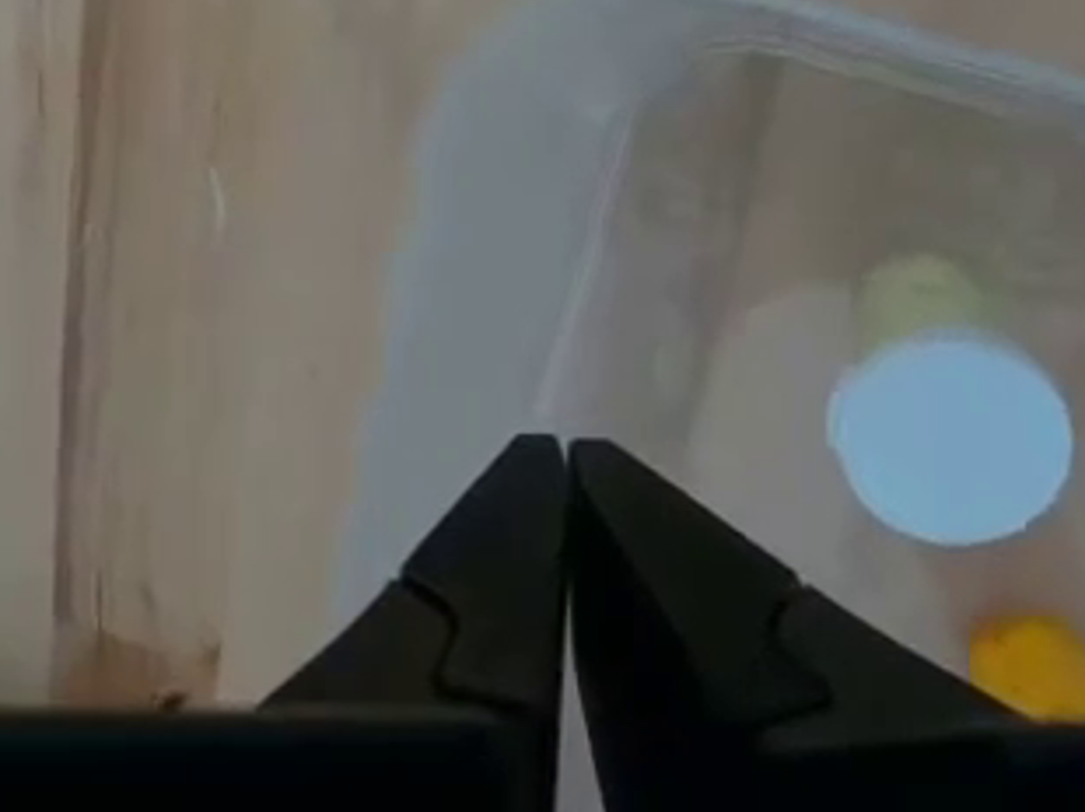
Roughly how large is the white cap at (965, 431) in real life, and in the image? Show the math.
Physical size ≈ 2.7 cm
Edges: (852, 488), (1056, 387)
Size in the image = sqrt((1056 - 852)^2 + (488 - 387)^2) = 228 px
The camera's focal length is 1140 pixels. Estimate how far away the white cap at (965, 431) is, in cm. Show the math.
Distance from the camera = focal length * physical size / size in the image = 1140 * 2.7 / 228 = 13.5 cm
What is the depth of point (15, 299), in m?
0.258
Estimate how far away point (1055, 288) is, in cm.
19.3
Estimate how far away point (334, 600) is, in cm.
25.4
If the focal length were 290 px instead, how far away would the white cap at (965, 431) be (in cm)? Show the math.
Distance from the camera = focal length * physical size / size in the image = 290 * 2.7 / 228 = 3.4 cm
